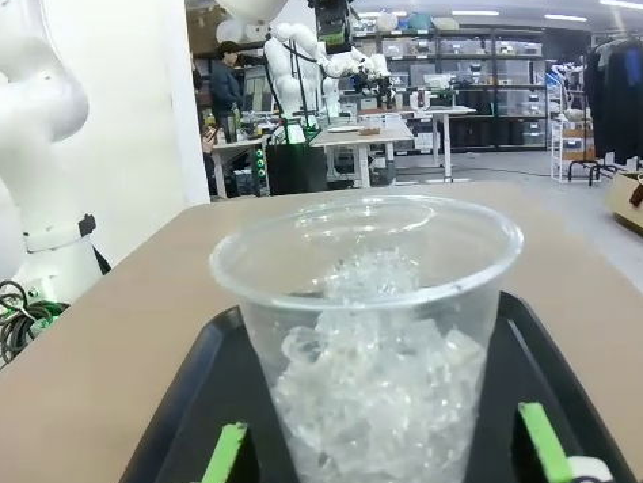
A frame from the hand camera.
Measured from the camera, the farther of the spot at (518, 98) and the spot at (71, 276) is the spot at (518, 98).
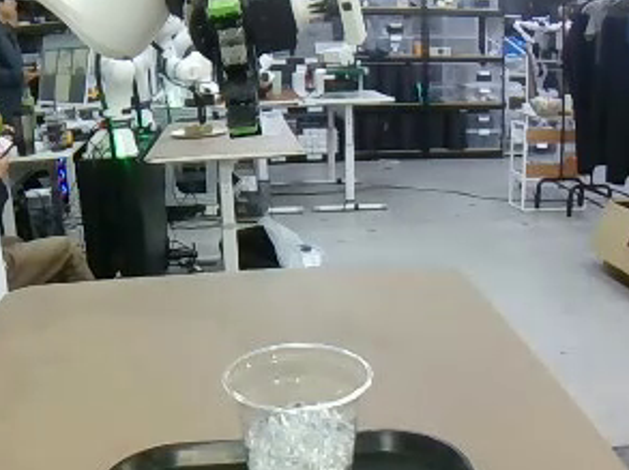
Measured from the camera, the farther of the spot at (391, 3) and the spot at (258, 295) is the spot at (391, 3).
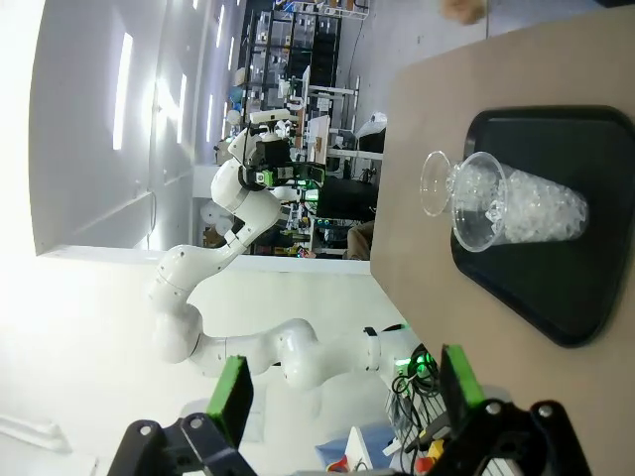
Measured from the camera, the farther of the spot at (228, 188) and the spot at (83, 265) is the spot at (83, 265).
